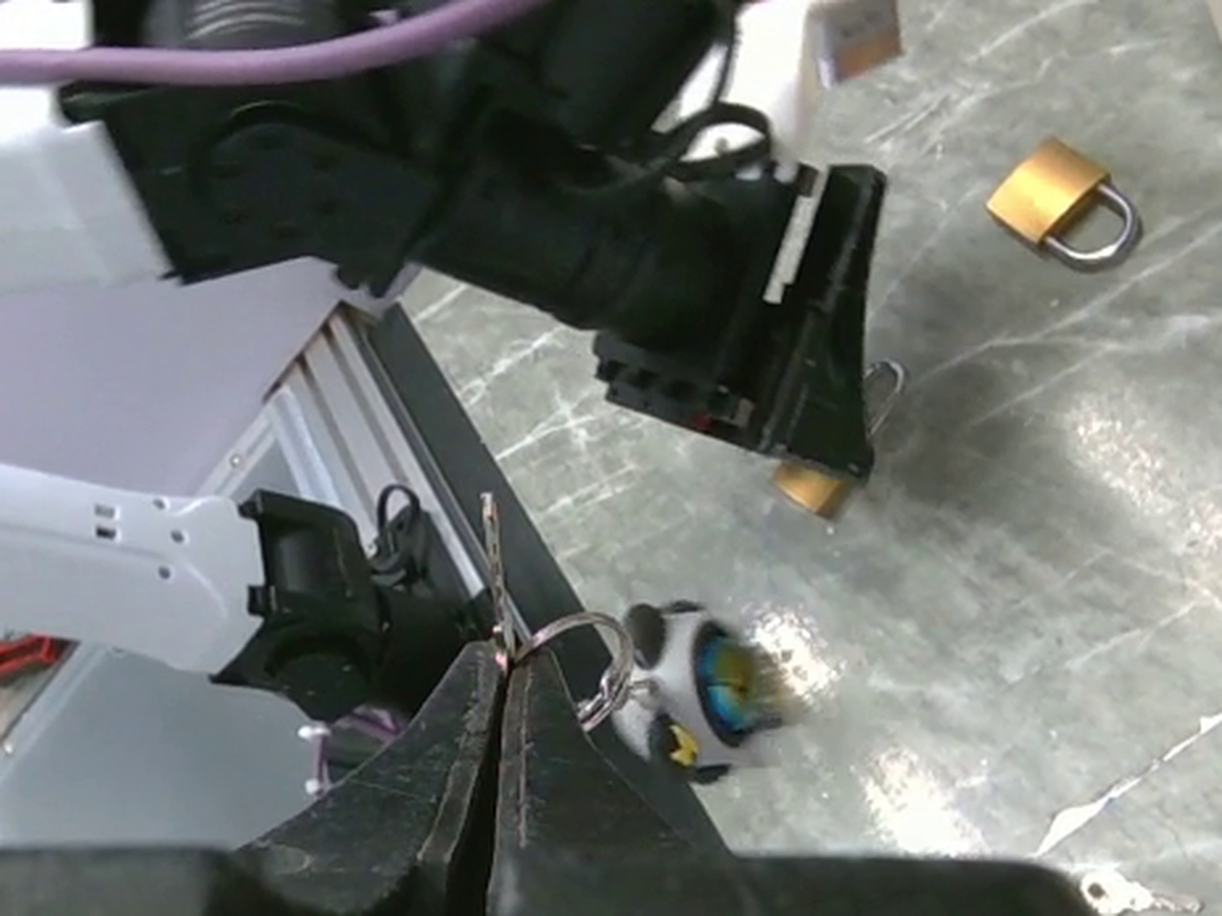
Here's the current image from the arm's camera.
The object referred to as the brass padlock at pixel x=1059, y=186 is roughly 0.06 m long.
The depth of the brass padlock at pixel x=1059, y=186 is 0.41 m.
